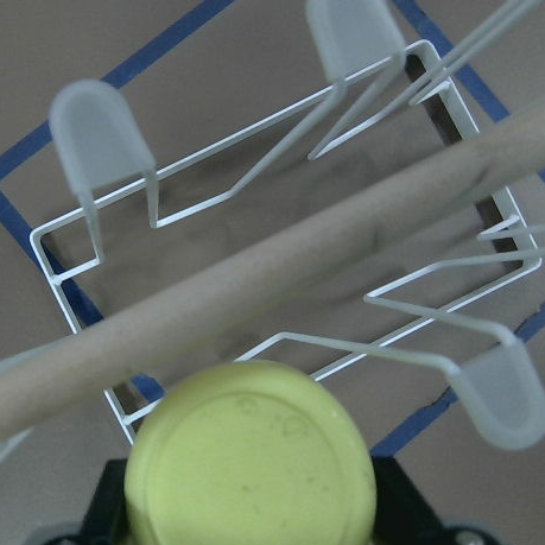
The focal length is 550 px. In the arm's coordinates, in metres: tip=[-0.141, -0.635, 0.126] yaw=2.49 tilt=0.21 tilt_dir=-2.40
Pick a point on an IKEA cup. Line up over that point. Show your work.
IKEA cup: pixel (249, 469)
Going straight down, the gripper lands at: (248, 483)
Error right in the image ≈ -0.003 m
Error up in the image ≈ 0.012 m
Image right, in the arm's axes = (cos(yaw), sin(yaw)) = (cos(2.49), sin(2.49)) = (-0.795, 0.606)
Image up, in the arm's axes = (-sin(yaw), cos(yaw)) = (-0.606, -0.795)
Move = error right × image right + error up × image up = -0.003 × (-0.795, 0.606) + 0.012 × (-0.606, -0.795) = (-0.005, -0.011) m
Target = tip + move = (-0.141, -0.635) + (-0.005, -0.011) = (-0.146, -0.646) m
Distance to move = √((-0.005)² + (-0.011)²) = 0.012 m
Lined up already (within 0.02 m)? 0.012 < 0.02, so yes
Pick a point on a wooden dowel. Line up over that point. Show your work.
Wooden dowel: pixel (300, 244)
Going straight down, the gripper lands at: (248, 483)
Error right in the image ≈ 0.006 m
Error up in the image ≈ 0.061 m
Image right, in the arm's axes = (cos(yaw), sin(yaw)) = (cos(2.49), sin(2.49)) = (-0.795, 0.606)
Image up, in the arm's axes = (-sin(yaw), cos(yaw)) = (-0.606, -0.795)
Move = error right × image right + error up × image up = 0.006 × (-0.795, 0.606) + 0.061 × (-0.606, -0.795) = (-0.042, -0.045) m
Target = tip + move = (-0.141, -0.635) + (-0.042, -0.045) = (-0.183, -0.680) m
Distance to move = √((-0.042)² + (-0.045)²) = 0.062 m
Lined up already (within 0.02 m)? 0.062 ≥ 0.02, so no
